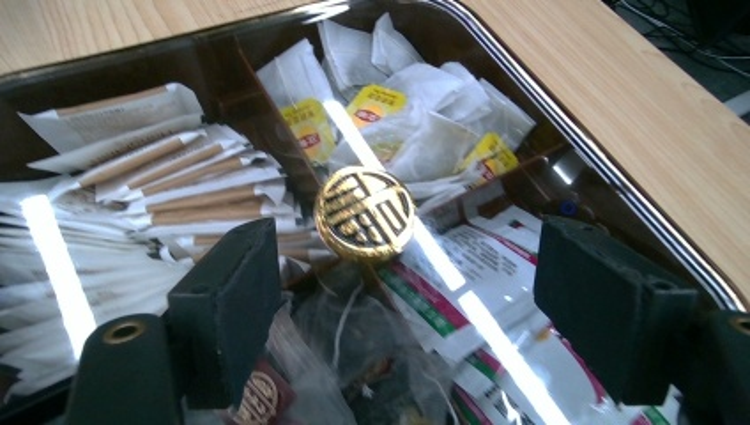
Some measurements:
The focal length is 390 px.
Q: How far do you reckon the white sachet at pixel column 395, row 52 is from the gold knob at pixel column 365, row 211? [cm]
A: about 13.5 cm
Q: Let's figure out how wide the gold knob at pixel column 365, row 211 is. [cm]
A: about 3.2 cm
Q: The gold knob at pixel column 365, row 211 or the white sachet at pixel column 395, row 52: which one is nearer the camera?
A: the gold knob
